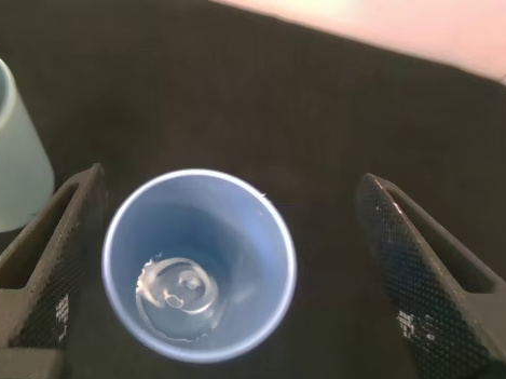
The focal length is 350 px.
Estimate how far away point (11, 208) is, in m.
0.205
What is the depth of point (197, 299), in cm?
22.7
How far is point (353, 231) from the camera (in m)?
0.273
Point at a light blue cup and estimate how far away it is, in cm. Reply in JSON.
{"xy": [200, 260], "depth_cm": 23.5}
